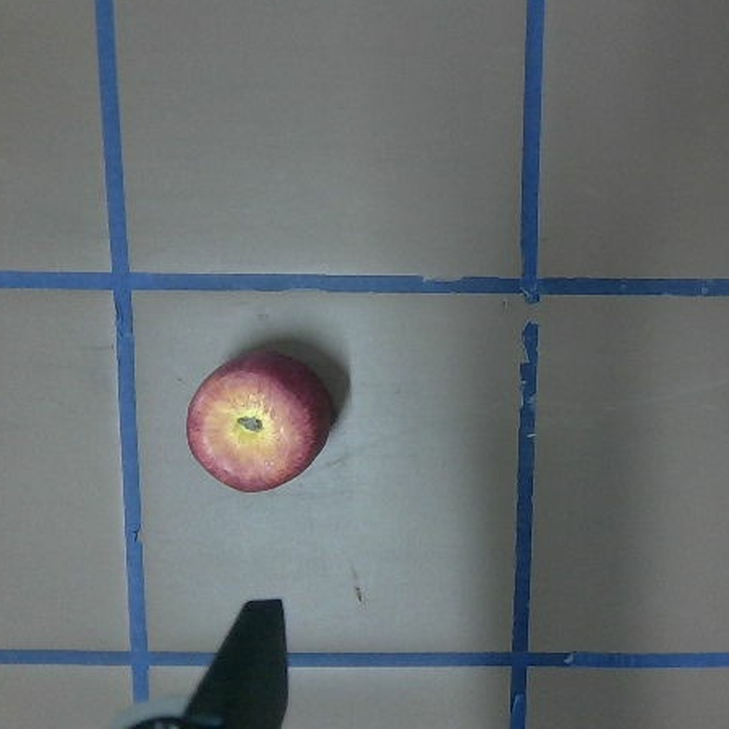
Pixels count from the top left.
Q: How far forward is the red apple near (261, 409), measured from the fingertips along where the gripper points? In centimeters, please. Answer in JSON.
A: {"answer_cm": 23}
